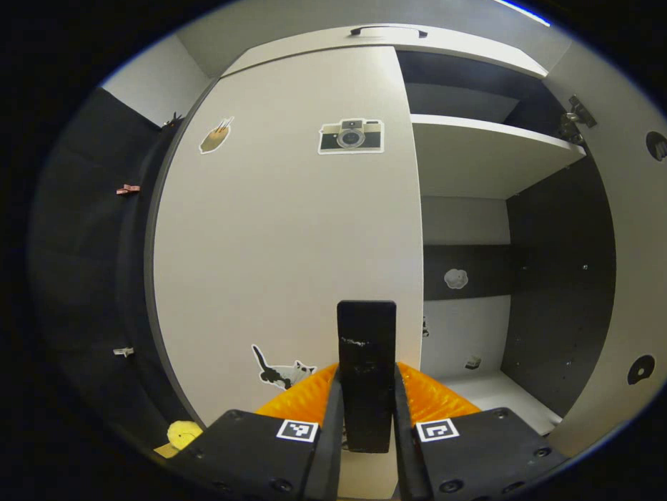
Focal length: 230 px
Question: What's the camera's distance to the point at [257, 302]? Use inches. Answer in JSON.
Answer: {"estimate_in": 6.3}

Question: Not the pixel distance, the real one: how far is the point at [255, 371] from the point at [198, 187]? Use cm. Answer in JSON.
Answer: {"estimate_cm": 18.9}

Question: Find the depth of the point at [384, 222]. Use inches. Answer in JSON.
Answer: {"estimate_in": 5.7}

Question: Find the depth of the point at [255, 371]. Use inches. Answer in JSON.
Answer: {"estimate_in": 6.2}

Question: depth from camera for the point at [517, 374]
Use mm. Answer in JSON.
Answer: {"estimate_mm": 286}

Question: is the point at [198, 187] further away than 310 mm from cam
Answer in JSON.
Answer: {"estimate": false}

